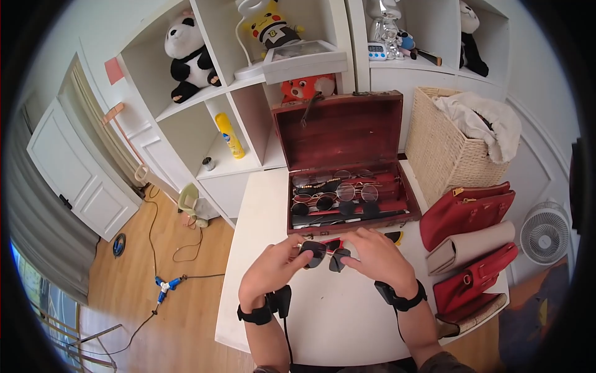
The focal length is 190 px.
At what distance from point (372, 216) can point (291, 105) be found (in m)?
0.369

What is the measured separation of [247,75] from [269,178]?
400 mm

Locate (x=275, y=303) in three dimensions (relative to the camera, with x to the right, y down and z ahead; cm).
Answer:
(-3.6, 21.3, 29.5)

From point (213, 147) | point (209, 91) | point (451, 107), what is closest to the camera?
point (451, 107)

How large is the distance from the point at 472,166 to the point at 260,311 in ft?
1.842

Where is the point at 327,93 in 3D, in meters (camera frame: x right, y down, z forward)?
(0.114, -0.330, 0.618)

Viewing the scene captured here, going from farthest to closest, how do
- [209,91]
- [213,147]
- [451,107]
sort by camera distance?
[213,147] → [209,91] → [451,107]

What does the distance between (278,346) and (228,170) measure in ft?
2.332

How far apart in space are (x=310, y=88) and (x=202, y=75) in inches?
14.71

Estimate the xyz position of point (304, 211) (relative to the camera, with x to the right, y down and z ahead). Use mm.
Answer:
(24, 73, 550)

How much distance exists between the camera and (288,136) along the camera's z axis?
0.615 metres

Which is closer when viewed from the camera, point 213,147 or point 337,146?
point 337,146

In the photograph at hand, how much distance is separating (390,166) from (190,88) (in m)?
0.746

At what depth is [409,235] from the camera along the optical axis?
452mm

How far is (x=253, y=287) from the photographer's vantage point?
0.811 ft

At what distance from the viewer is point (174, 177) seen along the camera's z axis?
1.516 metres

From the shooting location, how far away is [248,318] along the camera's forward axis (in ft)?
0.811

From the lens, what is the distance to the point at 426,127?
1.446 ft

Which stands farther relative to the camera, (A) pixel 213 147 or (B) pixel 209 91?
(A) pixel 213 147

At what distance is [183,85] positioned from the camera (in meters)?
0.521

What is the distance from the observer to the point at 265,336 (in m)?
0.260

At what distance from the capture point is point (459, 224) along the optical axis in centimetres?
31.8
